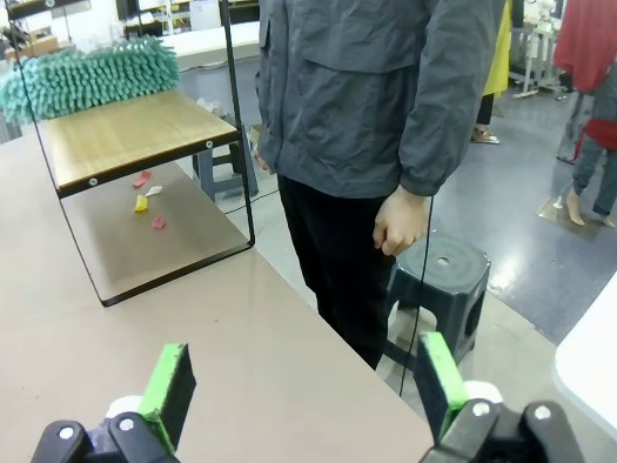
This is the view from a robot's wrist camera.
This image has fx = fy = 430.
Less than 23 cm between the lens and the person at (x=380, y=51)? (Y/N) N
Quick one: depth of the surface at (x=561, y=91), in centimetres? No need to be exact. Around 372 cm
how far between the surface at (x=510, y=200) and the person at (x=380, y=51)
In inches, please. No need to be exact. Around 76 in
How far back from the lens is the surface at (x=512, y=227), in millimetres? Around 1962 mm
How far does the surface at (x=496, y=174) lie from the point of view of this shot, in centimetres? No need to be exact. Around 242 cm
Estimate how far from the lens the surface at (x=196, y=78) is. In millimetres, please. Around 2467 mm
